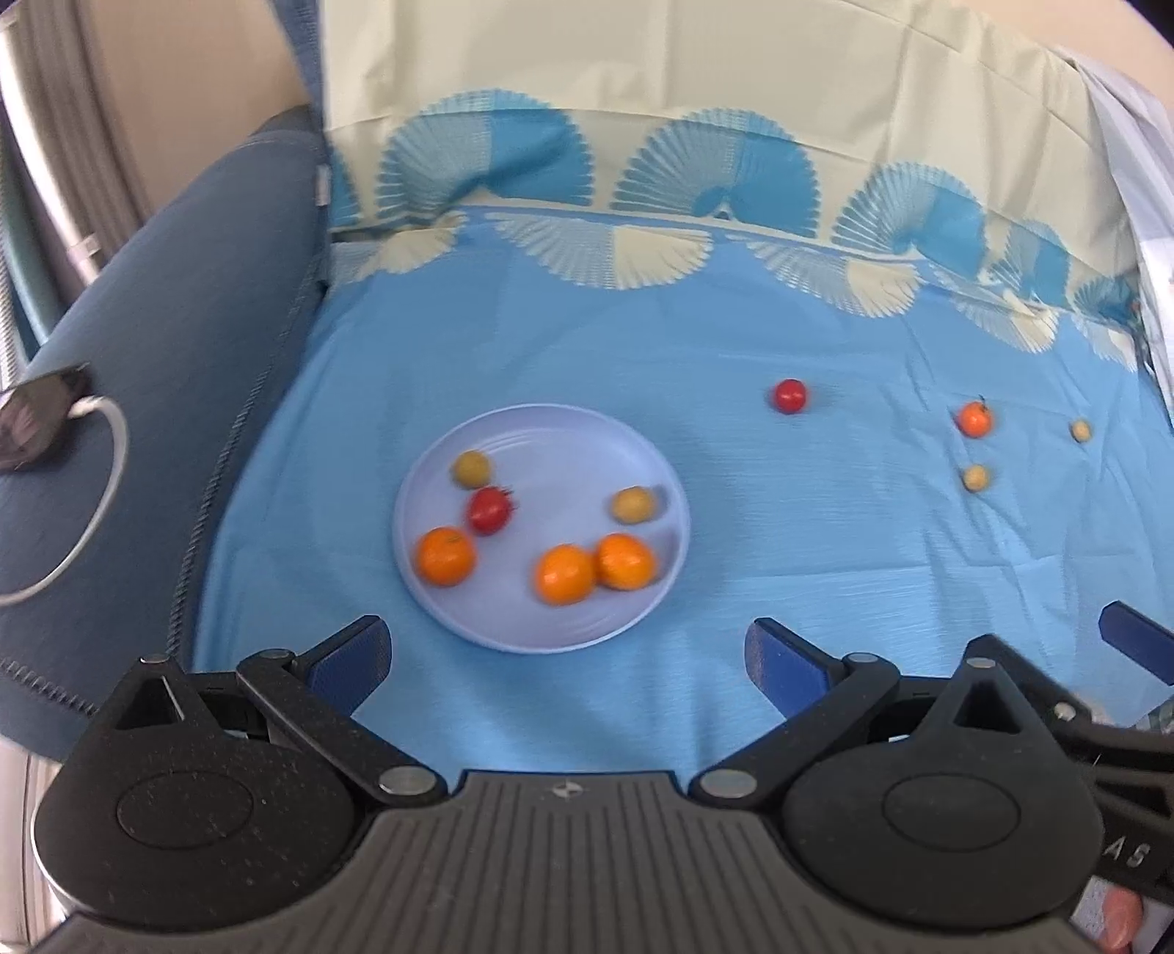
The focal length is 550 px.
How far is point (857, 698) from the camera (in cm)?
7.8
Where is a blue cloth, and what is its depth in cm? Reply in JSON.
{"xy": [837, 521], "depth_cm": 39.1}
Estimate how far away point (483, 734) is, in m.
0.29
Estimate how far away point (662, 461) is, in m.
0.39
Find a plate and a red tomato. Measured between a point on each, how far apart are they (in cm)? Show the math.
Plate: at (560, 459), depth ≈ 40.8 cm
Red tomato: at (491, 508), depth ≈ 36.2 cm
Gap in the image plane ≈ 5.7 cm
Depth gap = 40.8 - 36.2 = 4.6 cm
Total distance = sqrt(gap in the image plane^2 + depth gap^2) = sqrt(5.7^2 + 4.6^2) = 7.3 cm
